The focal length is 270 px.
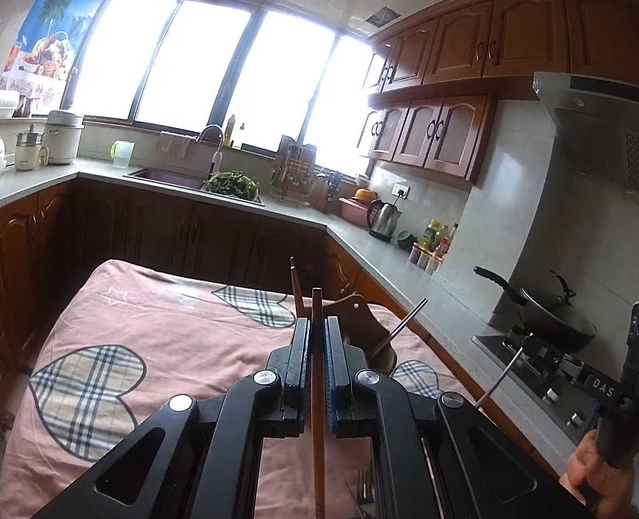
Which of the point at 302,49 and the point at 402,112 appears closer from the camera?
the point at 402,112

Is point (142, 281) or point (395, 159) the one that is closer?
point (142, 281)

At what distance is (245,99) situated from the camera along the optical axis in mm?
1726

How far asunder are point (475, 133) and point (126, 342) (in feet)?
4.297

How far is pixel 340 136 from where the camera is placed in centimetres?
205.7

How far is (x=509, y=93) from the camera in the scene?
0.751 meters

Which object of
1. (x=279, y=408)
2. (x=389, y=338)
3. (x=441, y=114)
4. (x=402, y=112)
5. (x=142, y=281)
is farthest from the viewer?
(x=402, y=112)

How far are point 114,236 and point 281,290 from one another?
991 millimetres

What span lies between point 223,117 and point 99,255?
1267 millimetres

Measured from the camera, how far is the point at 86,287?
40.7 centimetres

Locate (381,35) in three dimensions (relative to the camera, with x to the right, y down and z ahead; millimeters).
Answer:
(466, -1647, 1486)

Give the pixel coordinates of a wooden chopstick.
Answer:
(317, 390)

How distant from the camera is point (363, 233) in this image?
1.620 meters

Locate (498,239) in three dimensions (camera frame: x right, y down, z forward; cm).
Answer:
(66.1, -7.1, 85.7)

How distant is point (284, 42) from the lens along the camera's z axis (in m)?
1.618

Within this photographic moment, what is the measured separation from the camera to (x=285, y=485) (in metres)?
0.240

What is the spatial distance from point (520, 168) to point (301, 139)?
1588 mm

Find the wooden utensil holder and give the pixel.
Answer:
(365,319)

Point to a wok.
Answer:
(550, 319)

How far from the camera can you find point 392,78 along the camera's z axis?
4.484 feet
